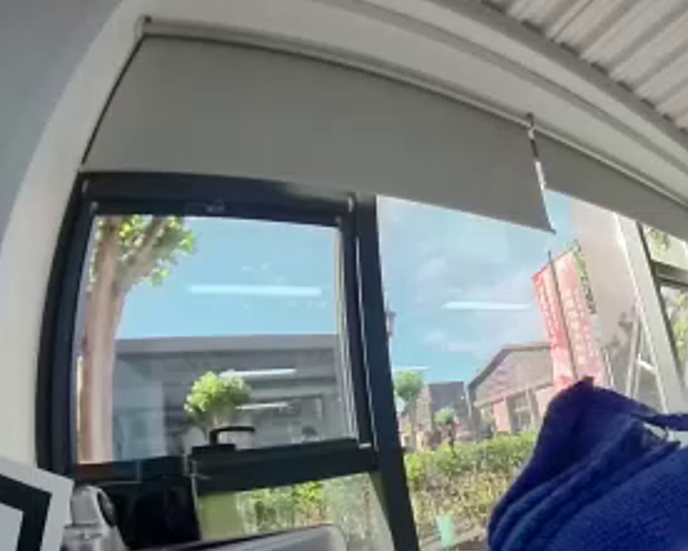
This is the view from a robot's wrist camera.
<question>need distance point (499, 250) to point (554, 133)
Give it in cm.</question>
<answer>79.8cm.</answer>
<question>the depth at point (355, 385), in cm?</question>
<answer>112.9cm.</answer>
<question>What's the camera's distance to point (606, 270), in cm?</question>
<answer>185.8cm.</answer>
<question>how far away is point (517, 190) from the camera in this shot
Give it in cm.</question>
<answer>158.3cm.</answer>
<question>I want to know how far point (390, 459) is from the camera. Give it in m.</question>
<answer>1.024m.</answer>
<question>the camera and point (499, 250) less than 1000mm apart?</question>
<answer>No.</answer>
